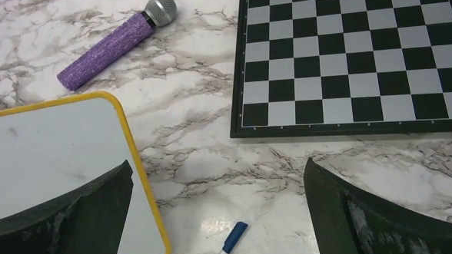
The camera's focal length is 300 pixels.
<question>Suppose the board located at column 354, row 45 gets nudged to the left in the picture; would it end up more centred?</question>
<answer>yes</answer>
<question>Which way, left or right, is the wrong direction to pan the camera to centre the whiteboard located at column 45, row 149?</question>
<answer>right</answer>
